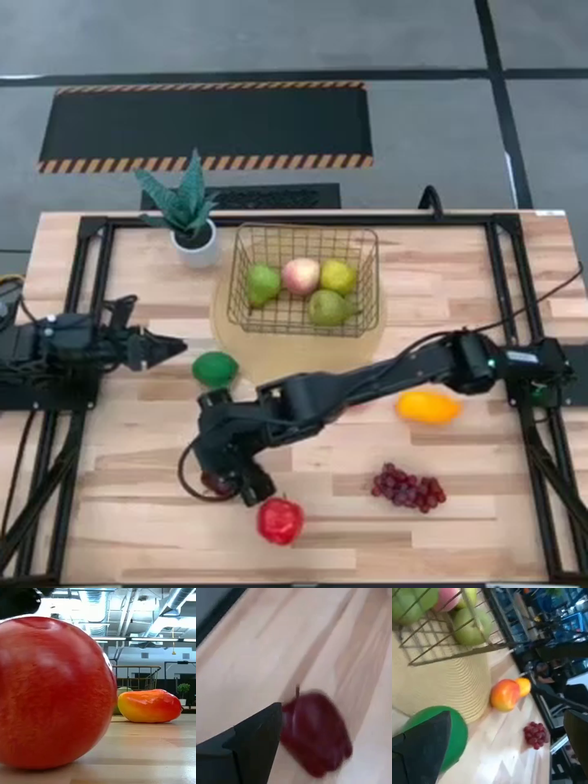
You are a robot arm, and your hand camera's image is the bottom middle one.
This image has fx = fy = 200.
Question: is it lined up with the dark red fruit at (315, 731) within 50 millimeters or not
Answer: No.

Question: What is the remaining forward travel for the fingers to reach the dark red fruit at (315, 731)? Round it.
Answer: 7 centimeters from the fingertips.

